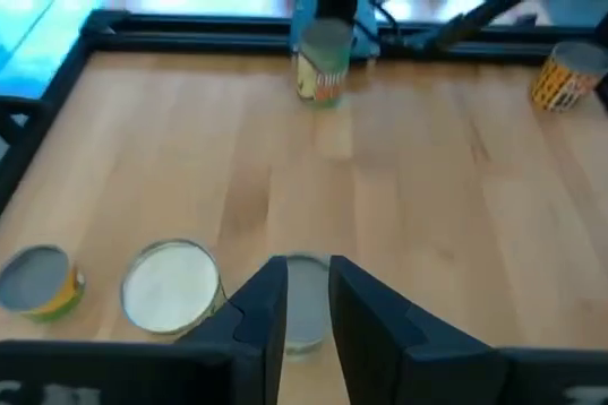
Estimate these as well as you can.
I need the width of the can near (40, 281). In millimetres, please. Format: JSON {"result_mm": 71}
